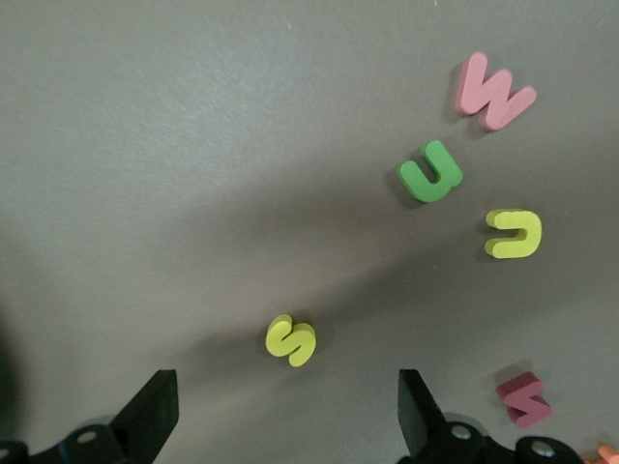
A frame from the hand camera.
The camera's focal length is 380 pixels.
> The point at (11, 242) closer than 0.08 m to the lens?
no
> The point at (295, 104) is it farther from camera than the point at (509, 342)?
no
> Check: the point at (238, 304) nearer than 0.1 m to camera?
no
